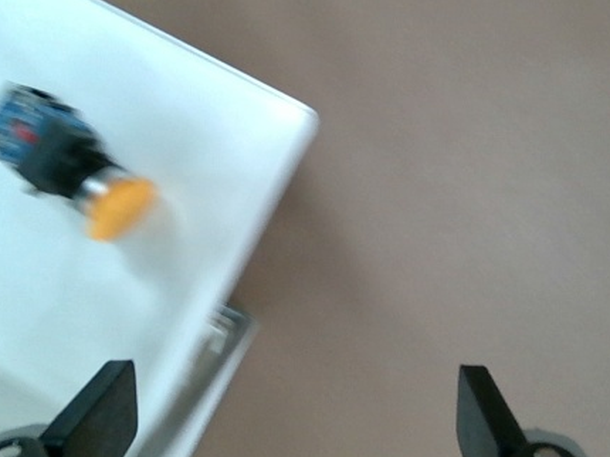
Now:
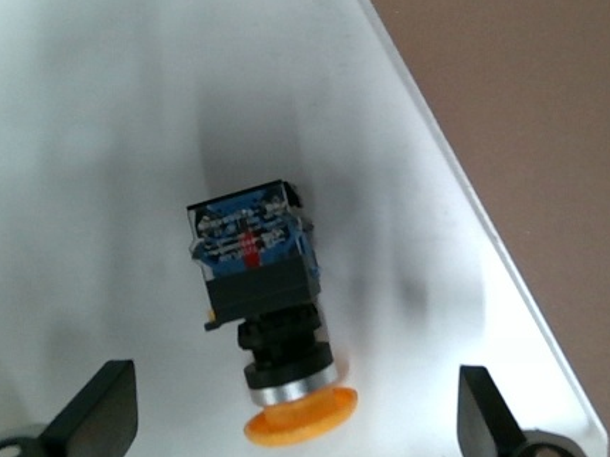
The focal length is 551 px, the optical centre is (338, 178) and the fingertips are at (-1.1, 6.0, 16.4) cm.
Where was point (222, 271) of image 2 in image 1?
[19, 157]
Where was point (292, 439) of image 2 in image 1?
[128, 229]
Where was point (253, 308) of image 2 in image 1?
[47, 165]
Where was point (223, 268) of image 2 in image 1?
[18, 154]
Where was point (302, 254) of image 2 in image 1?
[59, 118]
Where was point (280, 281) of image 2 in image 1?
[50, 139]
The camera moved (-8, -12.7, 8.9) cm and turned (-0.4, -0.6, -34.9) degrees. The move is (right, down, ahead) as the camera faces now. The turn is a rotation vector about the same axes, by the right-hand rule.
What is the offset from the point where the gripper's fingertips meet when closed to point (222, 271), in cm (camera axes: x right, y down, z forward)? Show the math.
Match in image 1: (19, 157)
Lens distortion: small
Without the rotation = (19, 157) rotated by (0.4, 0.6, 34.9) degrees = (96, -23)
Parallax in y = -23 - 271 = -294 px
Pixels from centre = -23 - 178 = -201 px
Depth = (focal length · move down - pixels from centre · move ahead) / parallax = (551 · (-12.7) - (-201) · 8.9) / (-294) = (-6997.7 - (-1788.9)) / (-294) = -5208.8 / (-294) = 17.7 cm
Right of the camera = (x - centre x) · depth / focal length = (222 - 338) · 17.7 / 551 = -3.7 cm
Down from the camera = (y - centre y) · depth / focal length = (271 - 178) · 17.7 / 551 = 3.0 cm
Offset = (right, down, depth) - fingertips = (-3.7, 3.0, 17.7) - (-1.1, 6.0, 16.4) = (-2.6, -3.0, 1.3) cm
Would closing now pinch that exact spot? no
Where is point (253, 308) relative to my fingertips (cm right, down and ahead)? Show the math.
Match in image 1: (47, 165)
Lens distortion: small
Without the rotation = (47, 165) rotated by (0.4, 0.6, 34.9) degrees = (114, 0)
Parallax in y = 0 - 308 = -308 px
Pixels from centre = 0 - 178 = -178 px
Depth = (focal length · move down - pixels from centre · move ahead) / parallax = (551 · (-12.7) - (-178) · 8.9) / (-308) = (-6997.7 - (-1584.2)) / (-308) = -5413.5 / (-308) = 17.6 cm
Right of the camera = (x - centre x) · depth / focal length = (253 - 338) · 17.6 / 551 = -2.7 cm
Down from the camera = (y - centre y) · depth / focal length = (308 - 178) · 17.6 / 551 = 4.2 cm
Offset = (right, down, depth) - fingertips = (-2.7, 4.2, 17.6) - (-1.1, 6.0, 16.4) = (-1.6, -1.8, 1.2) cm
Would closing now pinch that exact spot? maybe
